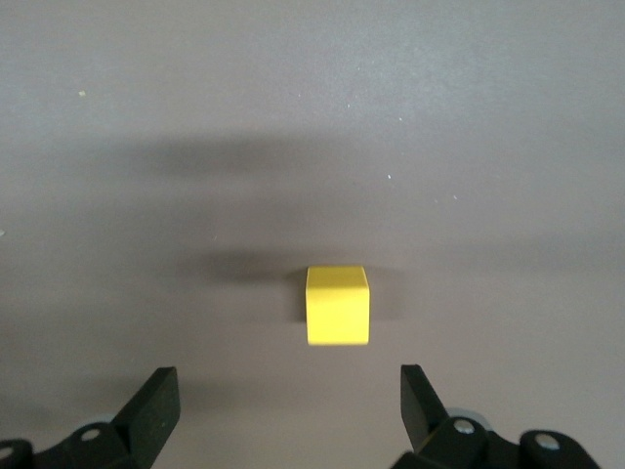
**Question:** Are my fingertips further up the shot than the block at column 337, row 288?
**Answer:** no

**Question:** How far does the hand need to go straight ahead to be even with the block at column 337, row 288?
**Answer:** 0.136 m

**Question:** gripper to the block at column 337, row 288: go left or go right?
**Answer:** right

